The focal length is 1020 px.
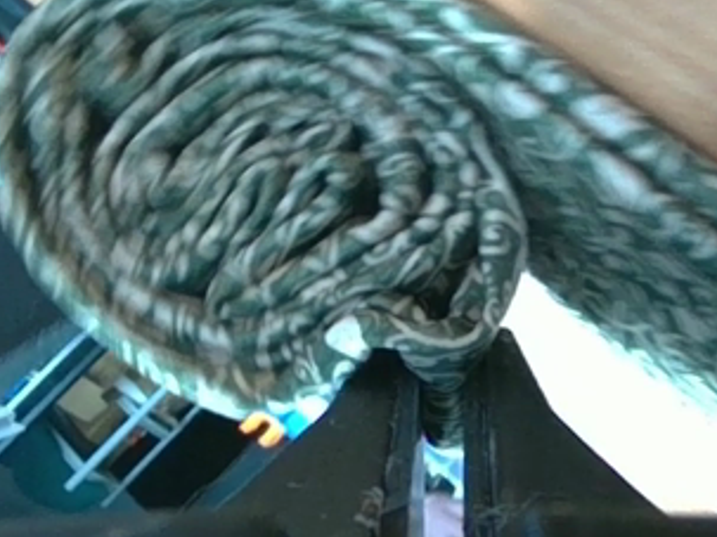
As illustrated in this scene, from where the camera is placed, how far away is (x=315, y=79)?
0.126m

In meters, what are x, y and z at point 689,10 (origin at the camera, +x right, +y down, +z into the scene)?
(0.027, -0.021, 0.080)

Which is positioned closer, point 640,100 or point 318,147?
point 640,100

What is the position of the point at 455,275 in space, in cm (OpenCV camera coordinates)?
(1.2, 0.1, 12.0)

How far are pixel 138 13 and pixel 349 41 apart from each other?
0.097 ft

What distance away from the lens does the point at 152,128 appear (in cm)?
13.3

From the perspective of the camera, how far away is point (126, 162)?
134mm

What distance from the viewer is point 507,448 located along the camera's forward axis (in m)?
0.092

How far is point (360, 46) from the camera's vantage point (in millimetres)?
123

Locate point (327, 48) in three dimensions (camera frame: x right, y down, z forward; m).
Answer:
(-0.003, -0.027, 0.125)

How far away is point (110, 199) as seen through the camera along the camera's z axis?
13.6 cm

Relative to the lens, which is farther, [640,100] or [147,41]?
[147,41]

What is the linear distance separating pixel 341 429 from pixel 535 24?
0.148ft

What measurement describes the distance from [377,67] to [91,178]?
0.042 meters

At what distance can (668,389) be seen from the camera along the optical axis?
161mm

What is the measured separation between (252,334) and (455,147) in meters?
0.034

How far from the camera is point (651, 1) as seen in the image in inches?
3.25

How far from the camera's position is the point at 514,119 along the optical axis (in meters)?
0.112

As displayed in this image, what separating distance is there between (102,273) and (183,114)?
0.023 m

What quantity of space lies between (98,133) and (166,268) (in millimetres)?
21
